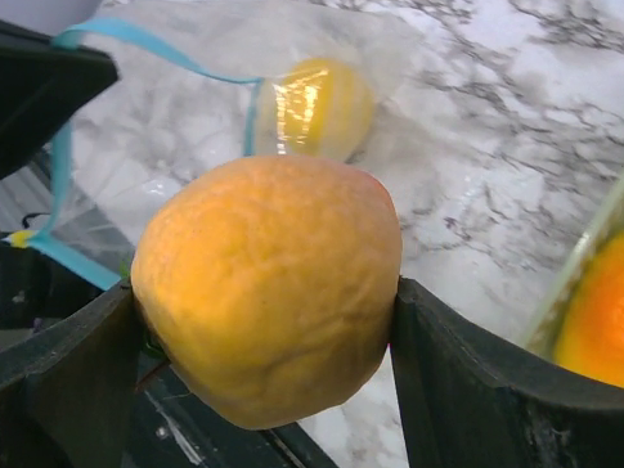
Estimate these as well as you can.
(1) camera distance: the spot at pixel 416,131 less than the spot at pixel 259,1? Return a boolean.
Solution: true
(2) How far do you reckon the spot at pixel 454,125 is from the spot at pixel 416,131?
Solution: About 3.1 centimetres apart.
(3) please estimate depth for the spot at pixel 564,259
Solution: 35.6 centimetres, roughly.
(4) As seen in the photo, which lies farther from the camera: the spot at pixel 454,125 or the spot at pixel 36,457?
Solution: I'd go with the spot at pixel 454,125.
